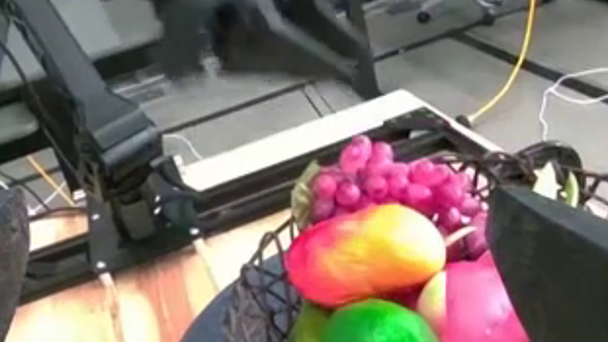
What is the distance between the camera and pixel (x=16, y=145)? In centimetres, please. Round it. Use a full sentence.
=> Pixel (x=16, y=145) appears at a camera distance of 96cm.
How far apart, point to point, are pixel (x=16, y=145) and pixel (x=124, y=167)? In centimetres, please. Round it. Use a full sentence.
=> The actual distance between pixel (x=16, y=145) and pixel (x=124, y=167) is close to 43cm.
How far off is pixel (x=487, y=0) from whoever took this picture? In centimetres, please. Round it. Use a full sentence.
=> From the lens, pixel (x=487, y=0) is about 332cm away.
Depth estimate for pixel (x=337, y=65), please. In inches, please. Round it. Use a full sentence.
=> The depth of pixel (x=337, y=65) is 16in.
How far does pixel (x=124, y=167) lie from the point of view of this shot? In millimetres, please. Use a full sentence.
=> In camera coordinates, pixel (x=124, y=167) has a depth of 636mm.
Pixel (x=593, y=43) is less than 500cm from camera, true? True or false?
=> true
